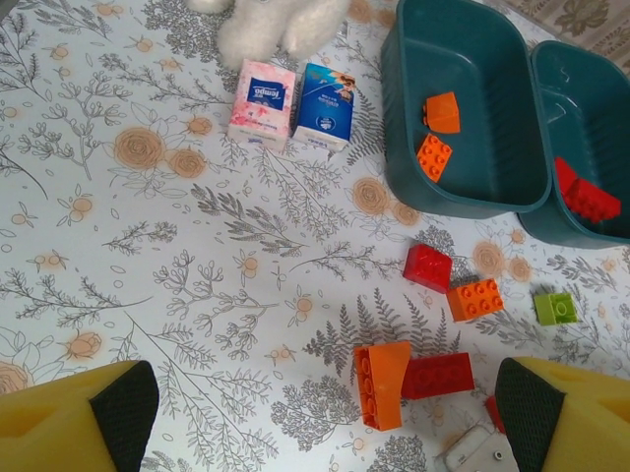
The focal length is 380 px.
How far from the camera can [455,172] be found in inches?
16.60

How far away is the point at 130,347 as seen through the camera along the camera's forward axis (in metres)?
0.28

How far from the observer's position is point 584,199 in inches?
17.33

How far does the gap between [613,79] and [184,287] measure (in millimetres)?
560

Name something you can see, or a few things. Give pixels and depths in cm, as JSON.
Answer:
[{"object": "orange wedge", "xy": [381, 383], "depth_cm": 30.1}, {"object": "long red brick", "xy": [437, 375], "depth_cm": 32.4}, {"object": "pink packet", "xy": [262, 95], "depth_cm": 34.4}, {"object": "blue packet", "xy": [326, 98], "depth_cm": 36.4}]

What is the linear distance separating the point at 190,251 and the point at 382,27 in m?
0.35

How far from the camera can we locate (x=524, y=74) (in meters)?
0.42

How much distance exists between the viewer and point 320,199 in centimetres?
36.5

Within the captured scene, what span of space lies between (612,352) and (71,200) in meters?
0.56

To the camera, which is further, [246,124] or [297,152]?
[297,152]

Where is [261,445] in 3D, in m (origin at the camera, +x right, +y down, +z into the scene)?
(-0.044, 0.160, 0.291)

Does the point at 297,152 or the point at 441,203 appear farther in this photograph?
the point at 297,152

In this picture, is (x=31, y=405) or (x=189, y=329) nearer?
(x=31, y=405)

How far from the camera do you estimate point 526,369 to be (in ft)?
0.27

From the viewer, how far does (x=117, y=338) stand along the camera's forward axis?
11.04 inches

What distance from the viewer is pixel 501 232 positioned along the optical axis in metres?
0.42

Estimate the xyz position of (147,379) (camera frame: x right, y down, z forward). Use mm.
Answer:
(-40, 34, 90)

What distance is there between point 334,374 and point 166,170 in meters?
0.22
